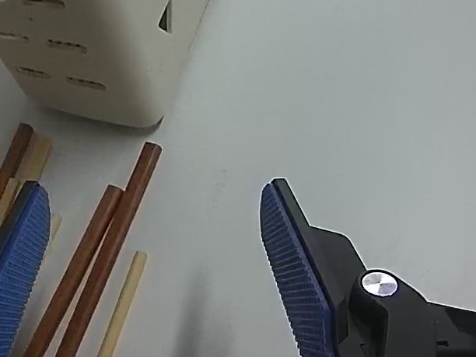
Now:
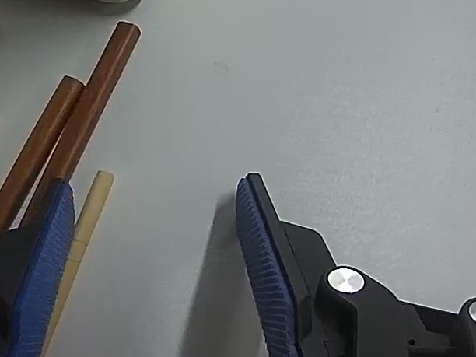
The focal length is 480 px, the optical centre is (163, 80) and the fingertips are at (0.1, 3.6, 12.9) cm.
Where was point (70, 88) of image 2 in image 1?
[113, 193]
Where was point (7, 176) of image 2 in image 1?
[70, 262]
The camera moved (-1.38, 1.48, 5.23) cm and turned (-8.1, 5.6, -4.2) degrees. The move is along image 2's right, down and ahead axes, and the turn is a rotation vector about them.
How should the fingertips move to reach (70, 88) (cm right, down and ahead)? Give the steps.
Same point in image 1: (113, 193)
Lens distortion: too large to triangulate
Depth by eye: about 13.9 cm
Right of the camera = (x - centre x) * depth / focal length = (70 - 163) * 13.9 / 480 = -2.7 cm
Down from the camera = (y - centre y) * depth / focal length = (88 - 80) * 13.9 / 480 = 0.2 cm
From the fingertips = (right, down, depth) - fingertips = (-2.7, 0.2, 13.9) - (0.1, 3.6, 12.9) = (-2.8, -3.4, 1.0) cm
Between the fingers? no
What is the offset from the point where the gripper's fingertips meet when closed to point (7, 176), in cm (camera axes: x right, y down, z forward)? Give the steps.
Same point in image 1: (70, 262)
Lens distortion: too large to triangulate
Depth by eye: about 12.9 cm
Right of the camera: about -4.4 cm
Down from the camera: about 2.7 cm
From the fingertips = (right, down, depth) - fingertips = (-4.4, 2.7, 12.9) - (0.1, 3.6, 12.9) = (-4.5, -0.9, 0.0) cm
Between the fingers? maybe
